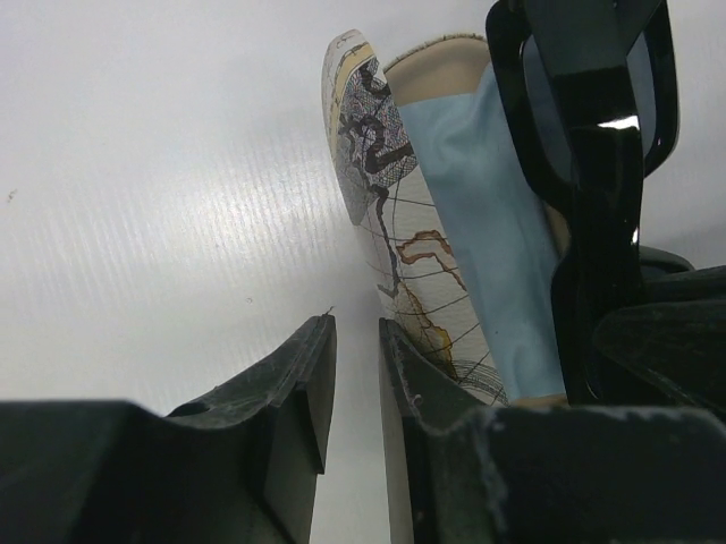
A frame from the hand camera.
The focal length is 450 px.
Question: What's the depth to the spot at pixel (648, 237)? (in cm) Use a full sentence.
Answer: Relative to the camera, the spot at pixel (648, 237) sits at a depth of 18.4 cm.

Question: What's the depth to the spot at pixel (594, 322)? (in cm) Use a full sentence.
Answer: Relative to the camera, the spot at pixel (594, 322) sits at a depth of 12.7 cm.

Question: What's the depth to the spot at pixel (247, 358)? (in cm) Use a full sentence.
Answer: Relative to the camera, the spot at pixel (247, 358) sits at a depth of 19.7 cm.

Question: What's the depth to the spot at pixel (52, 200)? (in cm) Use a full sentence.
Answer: Relative to the camera, the spot at pixel (52, 200) sits at a depth of 18.8 cm.

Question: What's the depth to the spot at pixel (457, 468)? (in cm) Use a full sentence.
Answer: Relative to the camera, the spot at pixel (457, 468) sits at a depth of 3.5 cm.

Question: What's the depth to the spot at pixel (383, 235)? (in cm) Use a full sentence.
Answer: Relative to the camera, the spot at pixel (383, 235) sits at a depth of 12.0 cm.

